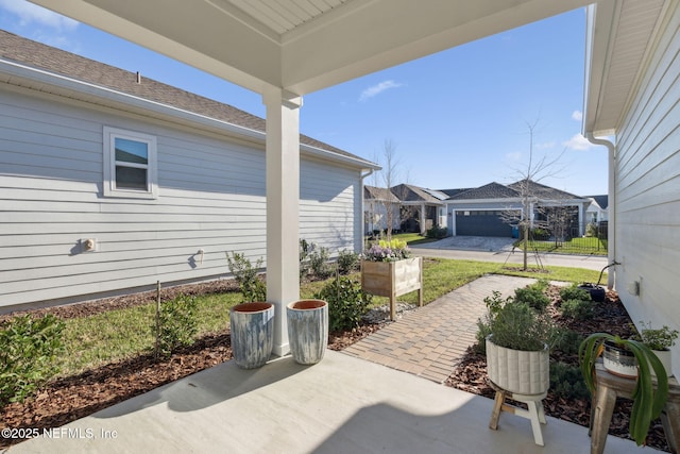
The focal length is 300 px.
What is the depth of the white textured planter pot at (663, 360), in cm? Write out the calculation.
Endpoints: (667, 349), (668, 377)
Physical span ≈ 15.4 cm
Span in the image = sqrt((668 - 667)^2 + (377 - 349)^2) = 28 px
Depth = focal length * physical span / span in the image = 300 * 15.4 / 28 = 165.0 cm
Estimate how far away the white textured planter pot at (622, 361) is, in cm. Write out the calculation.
Endpoints: (605, 340), (636, 377)
Physical span ≈ 26.2 cm
Span in the image = sqrt((636 - 605)^2 + (377 - 340)^2) = 48 px
Depth = focal length * physical span / span in the image = 300 * 26.2 / 48 = 163.8 cm
